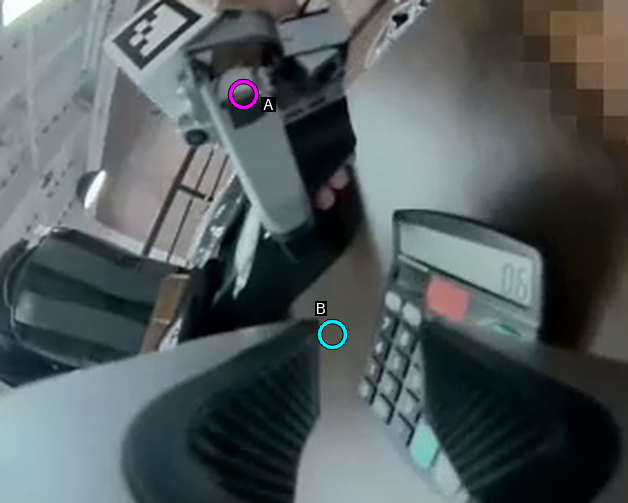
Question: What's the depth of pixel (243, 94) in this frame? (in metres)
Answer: 0.17

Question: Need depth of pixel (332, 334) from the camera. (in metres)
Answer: 0.37

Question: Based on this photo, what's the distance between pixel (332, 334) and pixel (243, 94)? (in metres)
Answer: 0.27

